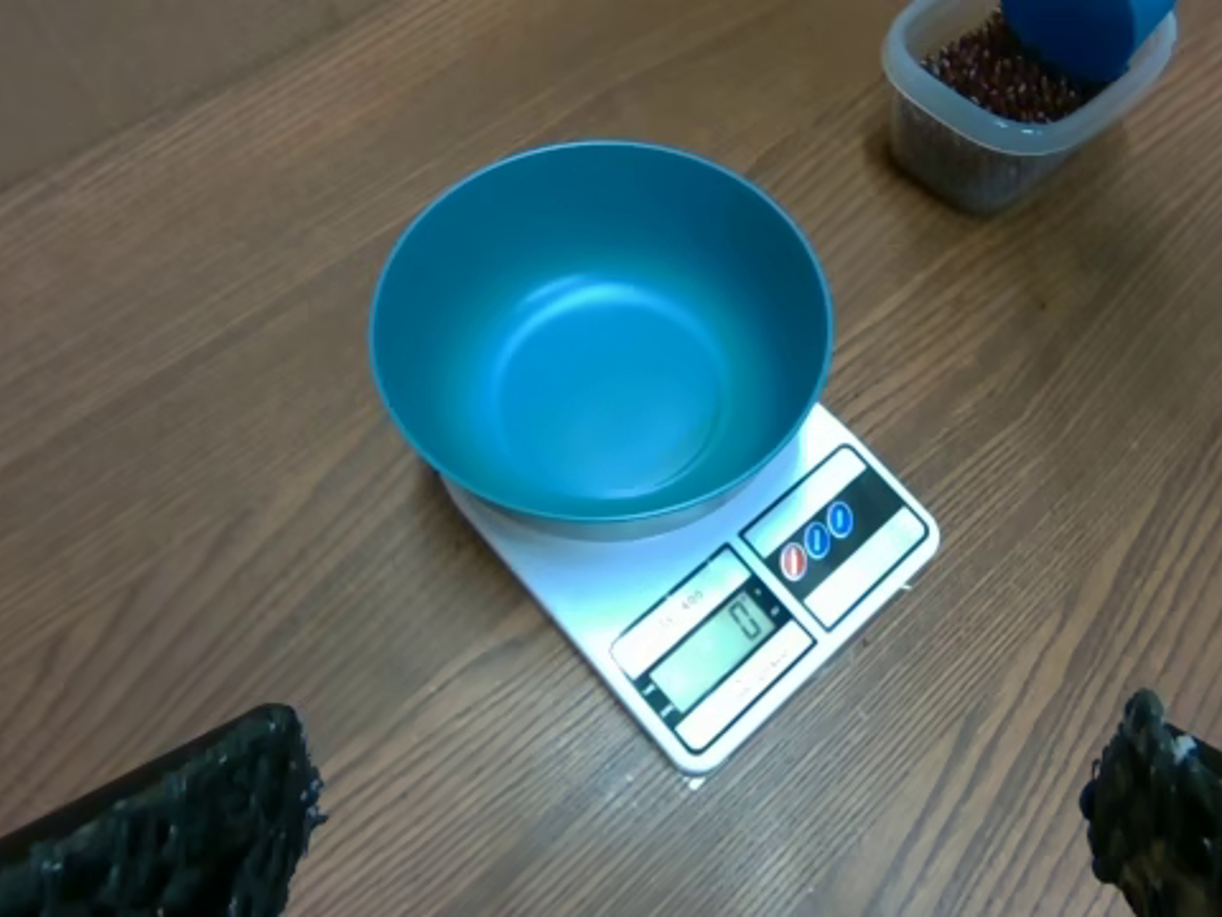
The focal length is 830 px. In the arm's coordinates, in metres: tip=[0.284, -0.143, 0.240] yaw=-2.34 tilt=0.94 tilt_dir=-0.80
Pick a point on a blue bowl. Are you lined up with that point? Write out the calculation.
Blue bowl: pixel (604, 309)
Going straight down, the gripper lands at: (681, 853)
Offset right in the picture ≈ -0.043 m
Offset up in the picture ≈ 0.220 m
Picture right, in the arm's axes = (cos(yaw), sin(yaw)) = (cos(-2.34), sin(-2.34)) = (-0.696, -0.718)
Picture up, in the arm's axes = (-sin(yaw), cos(yaw)) = (0.718, -0.696)
Move = offset right * picture right + offset up * picture up = -0.043 * (-0.696, -0.718) + 0.220 * (0.718, -0.696) = (0.188, -0.122) m
New position = tip + move = (0.284, -0.143) + (0.188, -0.122) = (0.472, -0.265) m
Length of the move = sqrt(0.188^2 + (-0.122)^2) = 0.224 m
Lined up (within 0.02 m)? 0.224 >= 0.02, so no
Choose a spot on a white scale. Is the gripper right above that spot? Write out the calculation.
White scale: pixel (706, 612)
Going straight down, the gripper lands at: (681, 853)
Offset right in the picture ≈ 0.007 m
Offset up in the picture ≈ 0.089 m
Picture right, in the arm's axes = (cos(yaw), sin(yaw)) = (cos(-2.34), sin(-2.34)) = (-0.696, -0.718)
Picture up, in the arm's axes = (-sin(yaw), cos(yaw)) = (0.718, -0.696)
Move = offset right * picture right + offset up * picture up = 0.007 * (-0.696, -0.718) + 0.089 * (0.718, -0.696) = (0.059, -0.067) m
New position = tip + move = (0.284, -0.143) + (0.059, -0.067) = (0.343, -0.210) m
Length of the move = sqrt(0.059^2 + (-0.067)^2) = 0.089 m
Lined up (within 0.02 m)? 0.089 >= 0.02, so no
